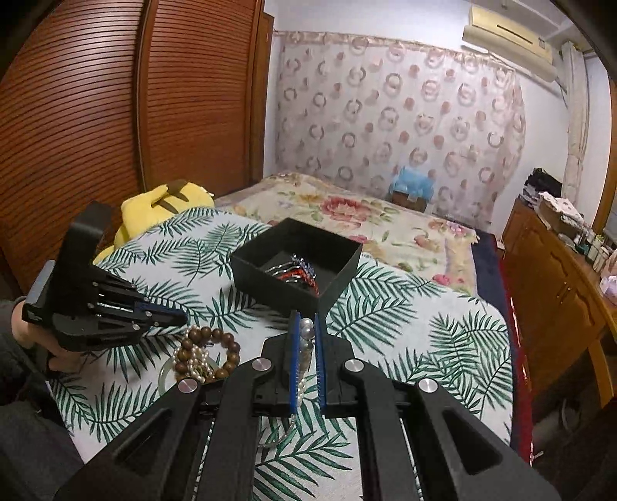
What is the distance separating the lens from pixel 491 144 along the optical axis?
133.6 centimetres

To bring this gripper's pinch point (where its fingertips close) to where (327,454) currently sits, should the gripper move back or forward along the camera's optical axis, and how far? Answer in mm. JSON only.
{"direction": "forward", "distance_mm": 26}

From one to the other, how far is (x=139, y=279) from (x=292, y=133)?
218.0cm

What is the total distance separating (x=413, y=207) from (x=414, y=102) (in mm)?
923

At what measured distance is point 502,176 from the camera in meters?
1.408

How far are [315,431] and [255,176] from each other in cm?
155.0

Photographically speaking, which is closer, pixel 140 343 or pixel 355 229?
pixel 140 343

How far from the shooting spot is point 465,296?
1.068 feet

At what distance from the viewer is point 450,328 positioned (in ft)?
0.903

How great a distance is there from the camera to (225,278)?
1.088 ft

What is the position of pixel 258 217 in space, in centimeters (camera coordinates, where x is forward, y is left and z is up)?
(105.8, 22.1, 19.4)

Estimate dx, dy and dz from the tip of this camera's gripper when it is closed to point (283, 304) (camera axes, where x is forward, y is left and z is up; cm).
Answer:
(14.3, 2.9, -1.5)

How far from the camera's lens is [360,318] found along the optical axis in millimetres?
288

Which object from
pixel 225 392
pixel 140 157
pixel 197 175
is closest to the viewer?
pixel 225 392

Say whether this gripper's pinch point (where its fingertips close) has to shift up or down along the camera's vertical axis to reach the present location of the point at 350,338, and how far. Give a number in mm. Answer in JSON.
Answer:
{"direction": "down", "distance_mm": 55}

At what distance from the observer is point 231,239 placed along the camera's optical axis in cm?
41.1

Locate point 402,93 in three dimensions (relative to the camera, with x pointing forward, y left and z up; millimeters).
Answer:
(1501, -789, 1384)

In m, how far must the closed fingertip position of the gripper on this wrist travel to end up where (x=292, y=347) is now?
0.042

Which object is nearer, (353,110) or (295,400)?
(295,400)

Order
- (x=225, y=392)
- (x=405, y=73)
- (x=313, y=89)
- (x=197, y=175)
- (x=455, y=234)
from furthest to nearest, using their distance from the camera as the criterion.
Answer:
(x=313, y=89)
(x=405, y=73)
(x=455, y=234)
(x=197, y=175)
(x=225, y=392)

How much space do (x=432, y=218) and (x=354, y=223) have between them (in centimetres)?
51.6

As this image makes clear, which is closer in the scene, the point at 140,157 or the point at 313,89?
the point at 140,157

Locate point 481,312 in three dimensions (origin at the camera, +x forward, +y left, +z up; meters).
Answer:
(0.296, -0.274, -0.083)

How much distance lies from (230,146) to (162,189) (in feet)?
2.154

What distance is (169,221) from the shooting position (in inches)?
18.02

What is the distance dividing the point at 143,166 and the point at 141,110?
23.7 centimetres

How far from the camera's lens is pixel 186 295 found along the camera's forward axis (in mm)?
295
